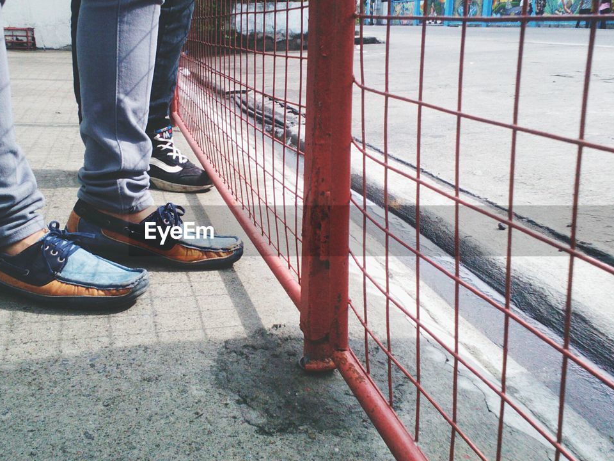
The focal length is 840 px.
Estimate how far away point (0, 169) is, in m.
1.08
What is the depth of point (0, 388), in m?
0.98
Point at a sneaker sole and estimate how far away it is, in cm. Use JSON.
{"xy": [64, 299], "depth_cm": 114.7}
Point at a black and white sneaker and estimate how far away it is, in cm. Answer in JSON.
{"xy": [174, 166], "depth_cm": 171.7}
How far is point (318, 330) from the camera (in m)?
0.99
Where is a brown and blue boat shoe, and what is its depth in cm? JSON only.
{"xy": [52, 273], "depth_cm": 114.9}
